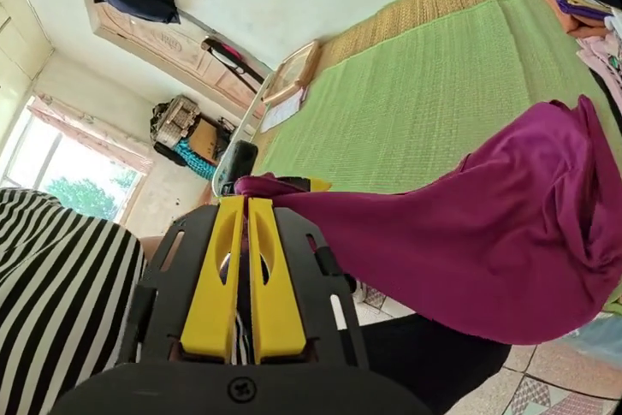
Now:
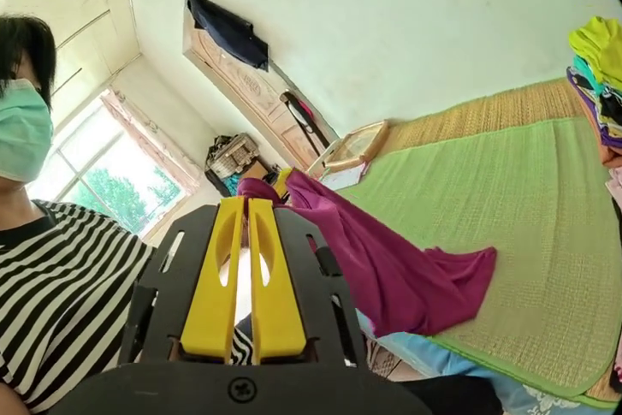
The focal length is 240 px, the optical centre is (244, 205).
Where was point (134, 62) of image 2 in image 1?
[50, 59]
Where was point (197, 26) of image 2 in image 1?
[96, 0]
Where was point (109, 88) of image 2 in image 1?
[33, 95]
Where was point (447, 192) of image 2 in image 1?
[392, 95]
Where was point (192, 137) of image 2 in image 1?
[130, 115]
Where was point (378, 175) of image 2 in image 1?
[318, 96]
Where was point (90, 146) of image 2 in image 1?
[34, 159]
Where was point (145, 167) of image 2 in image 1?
[98, 161]
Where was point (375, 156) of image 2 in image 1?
[311, 78]
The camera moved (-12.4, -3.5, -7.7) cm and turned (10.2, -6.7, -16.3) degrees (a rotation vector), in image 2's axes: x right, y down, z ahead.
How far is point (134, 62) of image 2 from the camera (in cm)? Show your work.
In image 1: (50, 59)
Lens distortion: too large to triangulate
Depth ~ 347.0 cm
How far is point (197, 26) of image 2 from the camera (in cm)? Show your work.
In image 1: (96, 0)
Lens distortion: too large to triangulate
Depth ~ 169.1 cm
